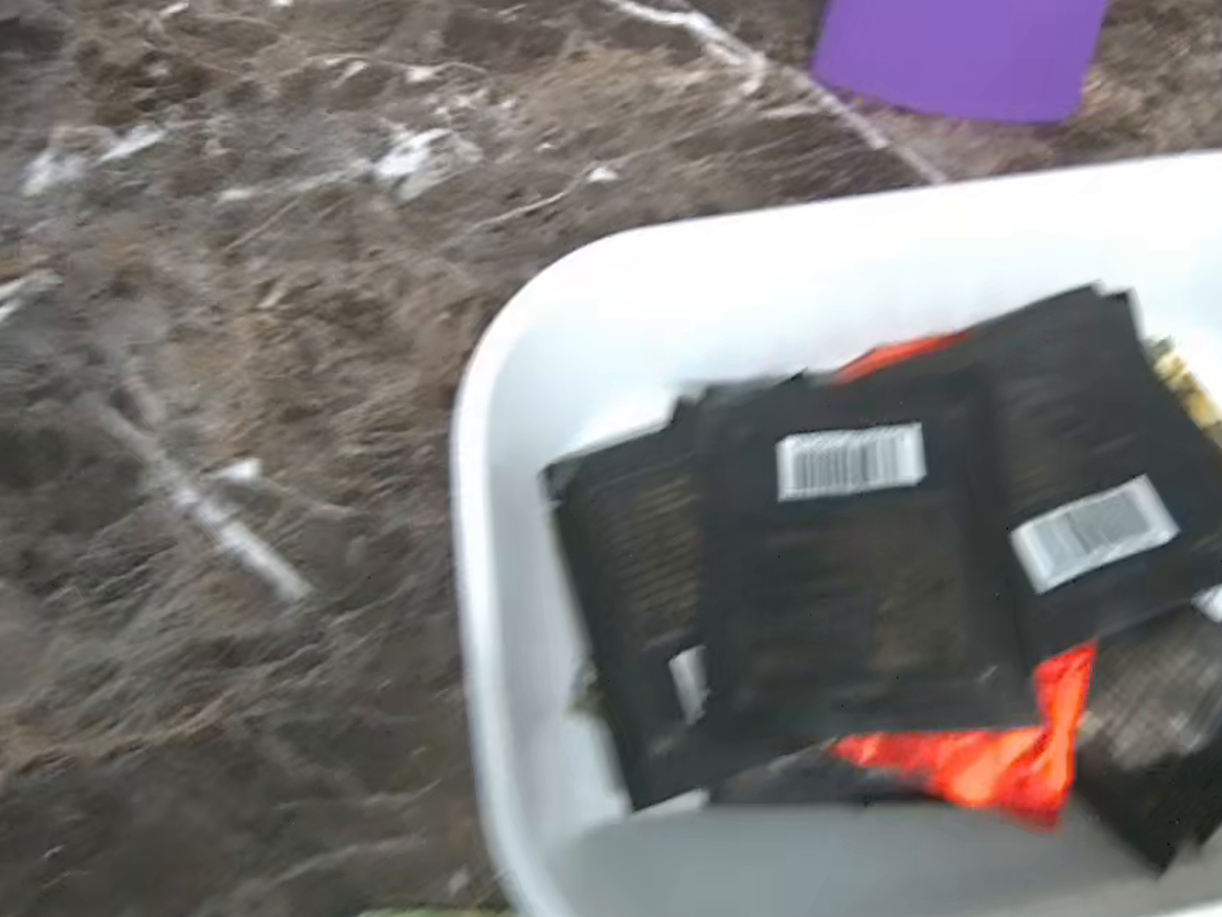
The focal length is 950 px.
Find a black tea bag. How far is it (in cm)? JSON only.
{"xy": [858, 568], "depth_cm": 22.9}
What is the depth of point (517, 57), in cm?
33.0
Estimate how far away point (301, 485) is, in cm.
26.9
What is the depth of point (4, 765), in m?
0.239
